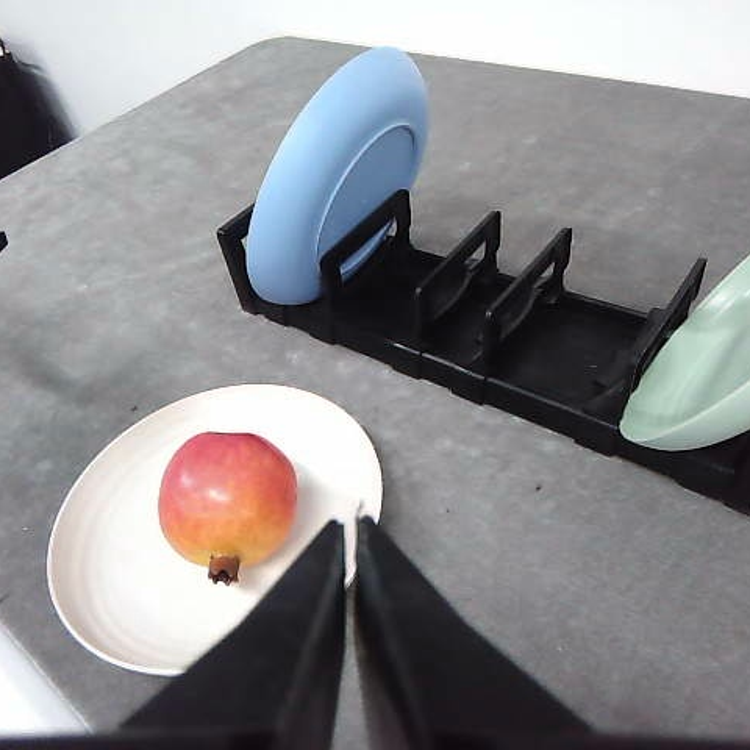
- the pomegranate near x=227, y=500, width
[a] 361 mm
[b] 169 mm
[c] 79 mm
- c
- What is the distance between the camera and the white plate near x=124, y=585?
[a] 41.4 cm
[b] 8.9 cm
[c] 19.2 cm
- a
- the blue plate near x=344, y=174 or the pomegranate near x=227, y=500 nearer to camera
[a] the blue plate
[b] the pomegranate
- b
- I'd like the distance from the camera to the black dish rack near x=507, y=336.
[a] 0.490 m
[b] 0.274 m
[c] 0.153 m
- a
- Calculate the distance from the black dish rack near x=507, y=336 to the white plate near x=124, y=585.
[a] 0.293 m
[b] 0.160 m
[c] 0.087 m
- a
